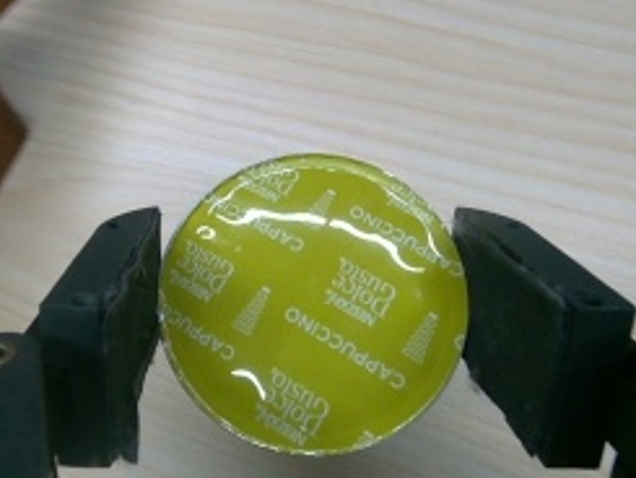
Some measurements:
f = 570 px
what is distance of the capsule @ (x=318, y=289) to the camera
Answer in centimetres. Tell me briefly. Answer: Somewhere near 8.7cm.
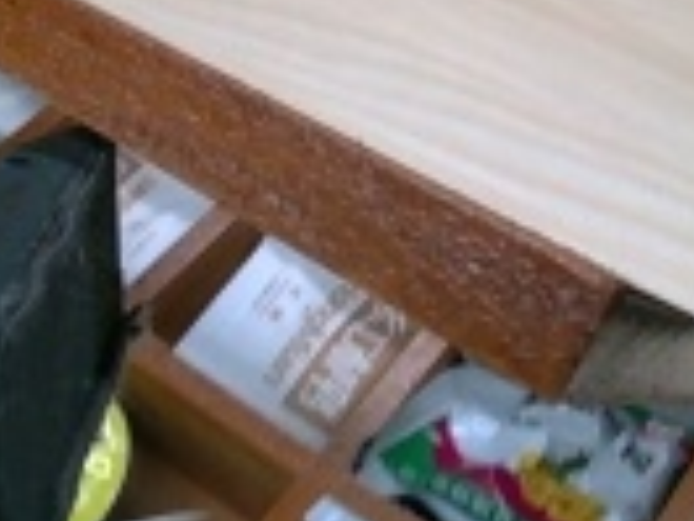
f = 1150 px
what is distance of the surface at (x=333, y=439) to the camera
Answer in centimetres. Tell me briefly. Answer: Somewhere near 24.9cm.
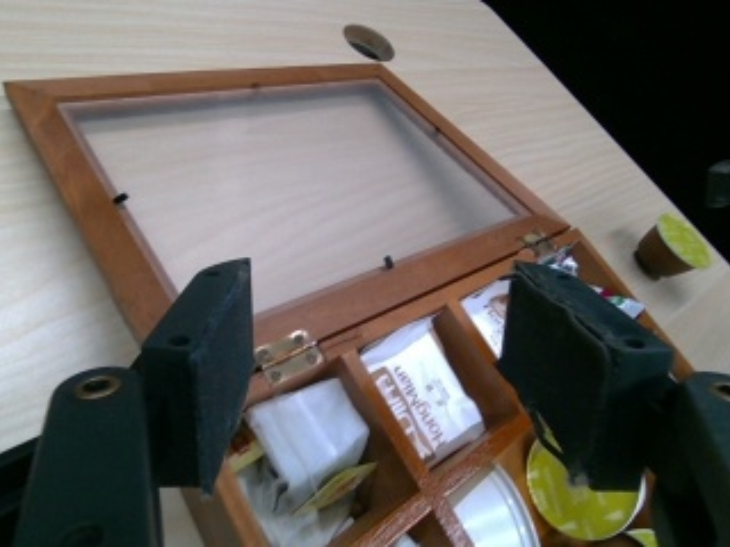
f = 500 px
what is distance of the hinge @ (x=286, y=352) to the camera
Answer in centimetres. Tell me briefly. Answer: Somewhere near 18.3cm.
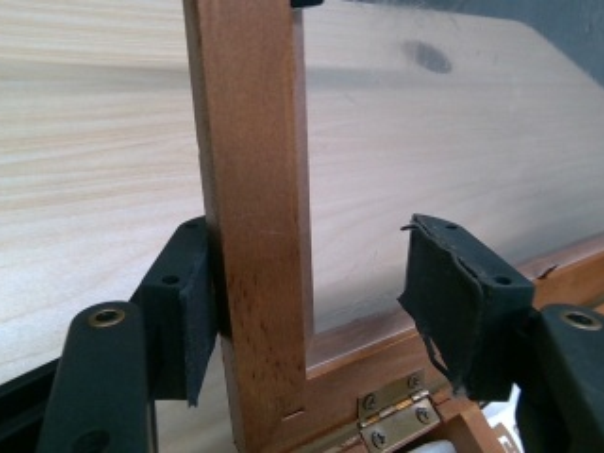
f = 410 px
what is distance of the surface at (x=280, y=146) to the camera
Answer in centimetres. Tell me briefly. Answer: Somewhere near 7.7cm.
